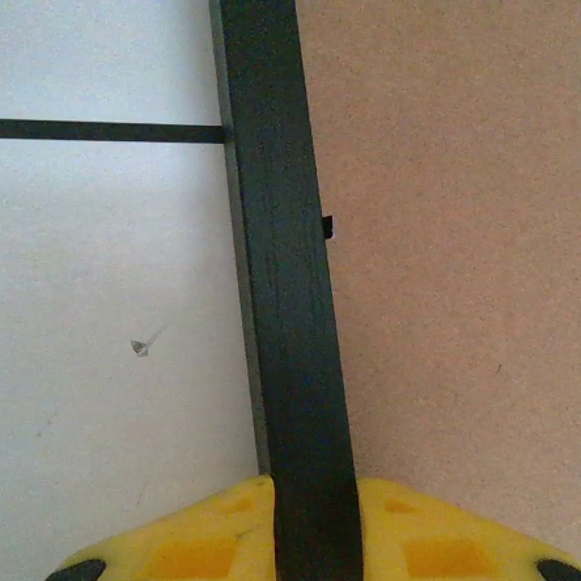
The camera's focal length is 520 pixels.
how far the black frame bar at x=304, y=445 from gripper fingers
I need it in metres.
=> Around 0.013 metres
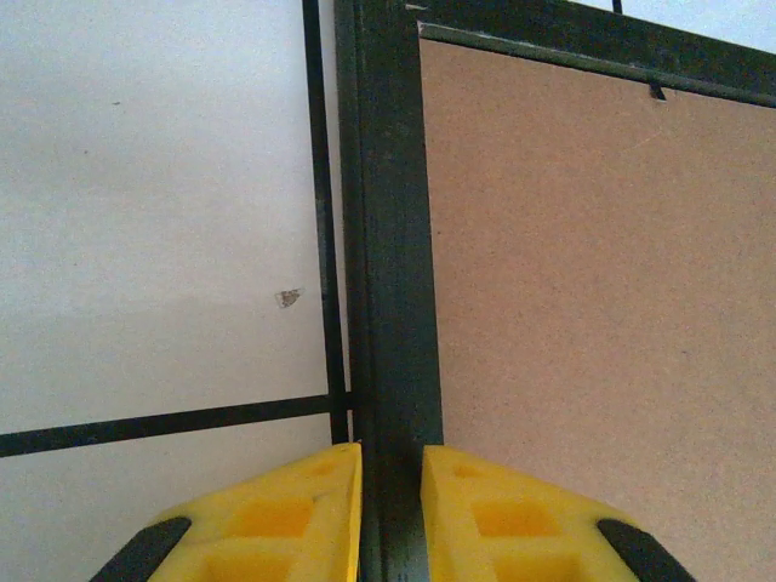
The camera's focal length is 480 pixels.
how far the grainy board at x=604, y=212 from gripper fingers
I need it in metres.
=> Around 0.096 metres
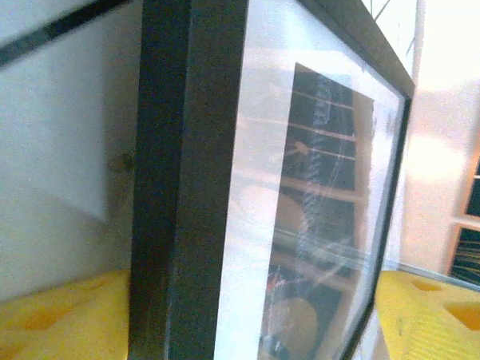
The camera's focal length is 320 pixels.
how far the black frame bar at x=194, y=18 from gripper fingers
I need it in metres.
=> Around 0.073 metres
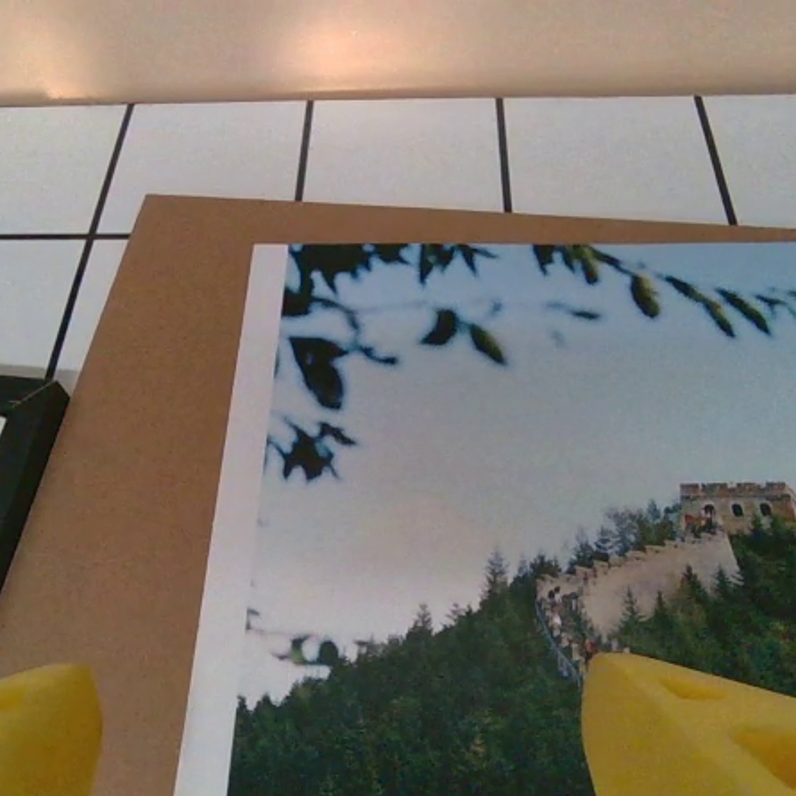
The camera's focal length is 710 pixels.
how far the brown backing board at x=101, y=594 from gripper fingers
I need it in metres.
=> Around 0.183 metres
